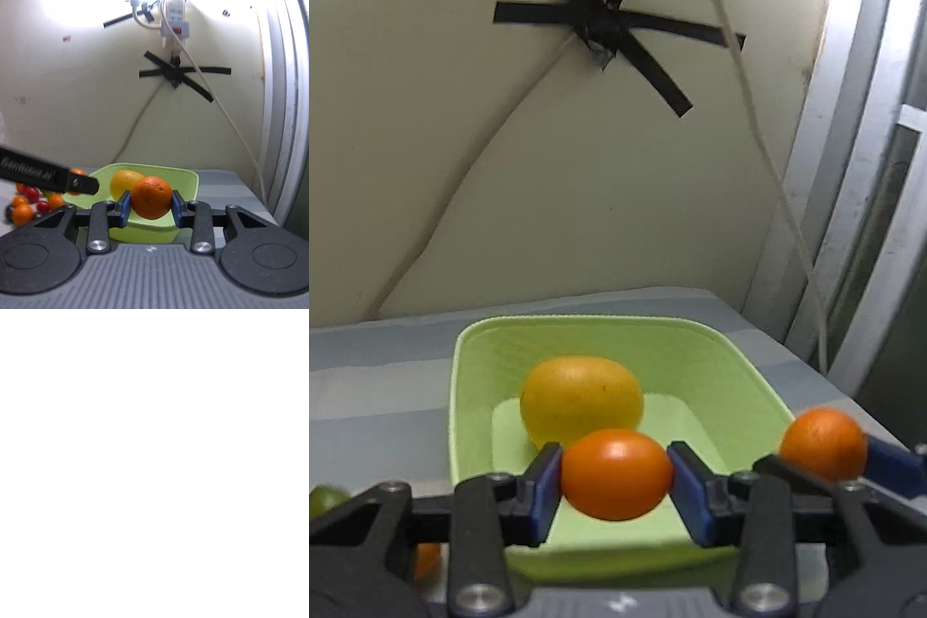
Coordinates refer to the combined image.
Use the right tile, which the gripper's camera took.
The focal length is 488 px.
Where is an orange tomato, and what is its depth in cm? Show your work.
Location: (616, 474)
Endpoints: (617, 428), (617, 522)
Apparent size = 522 - 428 = 94 px
Physical size ~ 2.8 cm
Depth = focal length * physical size / apparent size = 488 * 2.8 / 94 = 14.5 cm
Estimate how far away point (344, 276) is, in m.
0.350
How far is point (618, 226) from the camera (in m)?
0.453
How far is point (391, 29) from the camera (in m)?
0.265
